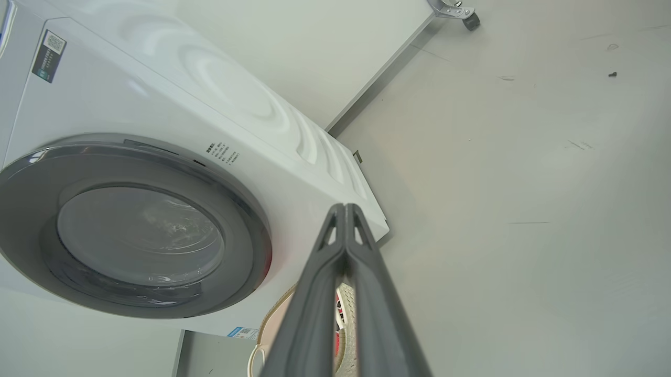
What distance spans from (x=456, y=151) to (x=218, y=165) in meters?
0.58

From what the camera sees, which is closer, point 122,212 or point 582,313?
point 582,313

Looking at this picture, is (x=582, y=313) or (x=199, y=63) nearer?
(x=582, y=313)

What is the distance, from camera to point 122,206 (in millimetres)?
483

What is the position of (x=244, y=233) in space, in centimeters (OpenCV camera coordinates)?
(-18.0, 5.3, 52.3)

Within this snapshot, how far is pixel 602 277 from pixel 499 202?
0.703 feet

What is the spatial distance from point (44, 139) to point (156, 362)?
42.89 inches

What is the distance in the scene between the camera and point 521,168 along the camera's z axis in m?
0.53

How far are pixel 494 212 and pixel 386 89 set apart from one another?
31.49 inches

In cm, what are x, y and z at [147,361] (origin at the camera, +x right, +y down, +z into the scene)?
(-78.8, 65.5, 106.0)

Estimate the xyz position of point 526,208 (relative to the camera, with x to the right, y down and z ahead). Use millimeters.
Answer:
(376, 2, 487)

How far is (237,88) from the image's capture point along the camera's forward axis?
0.64m

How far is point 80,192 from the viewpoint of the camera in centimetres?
42.0

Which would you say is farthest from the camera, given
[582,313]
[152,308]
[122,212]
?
[152,308]

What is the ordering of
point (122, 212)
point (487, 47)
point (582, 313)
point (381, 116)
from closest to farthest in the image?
point (582, 313) → point (122, 212) → point (487, 47) → point (381, 116)

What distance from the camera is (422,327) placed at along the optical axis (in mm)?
536

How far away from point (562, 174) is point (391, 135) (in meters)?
0.57

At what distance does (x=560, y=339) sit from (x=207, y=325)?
2.844 ft

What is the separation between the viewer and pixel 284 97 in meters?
1.06

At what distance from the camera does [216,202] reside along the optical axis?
475 mm

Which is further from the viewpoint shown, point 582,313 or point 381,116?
point 381,116

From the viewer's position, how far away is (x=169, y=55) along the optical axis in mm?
479

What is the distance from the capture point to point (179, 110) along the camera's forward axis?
40.7 cm
